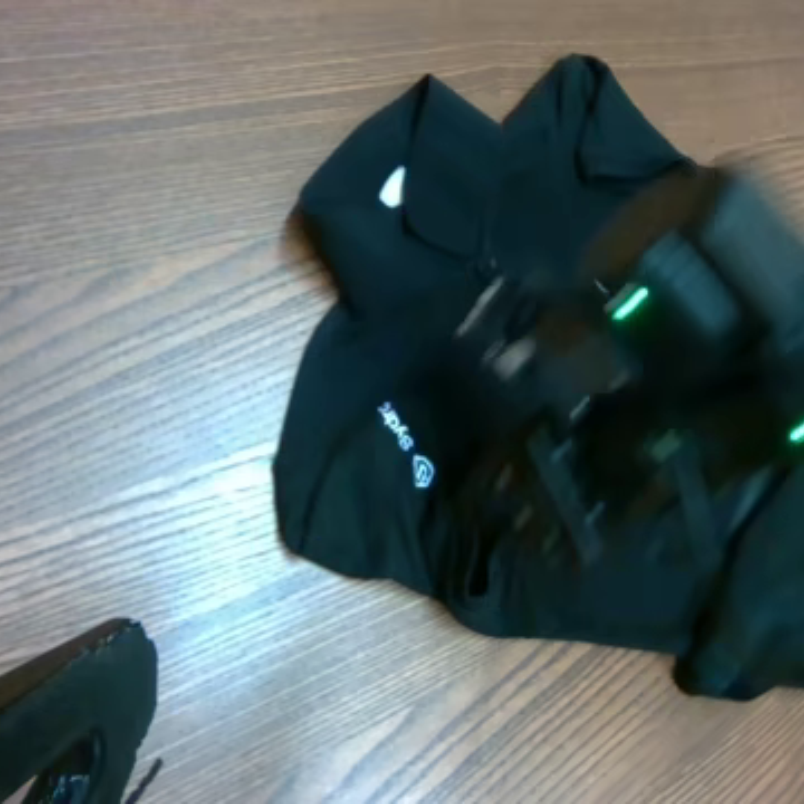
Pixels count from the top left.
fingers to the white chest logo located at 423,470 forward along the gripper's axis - 29 cm
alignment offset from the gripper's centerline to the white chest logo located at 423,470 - 5 cm to the left, 15 cm down
